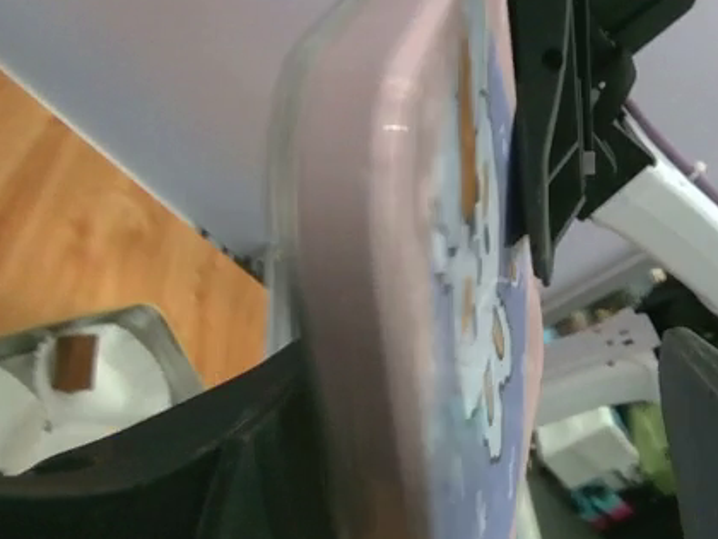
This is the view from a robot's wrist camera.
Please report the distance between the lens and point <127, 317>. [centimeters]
It's about 57 centimeters away.
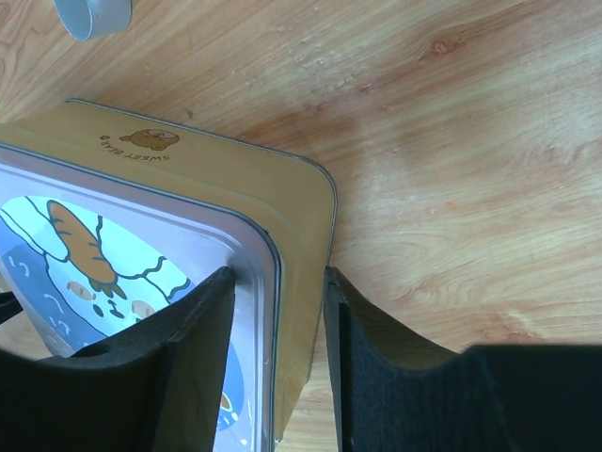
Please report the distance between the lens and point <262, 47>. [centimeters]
It's about 17 centimeters away.
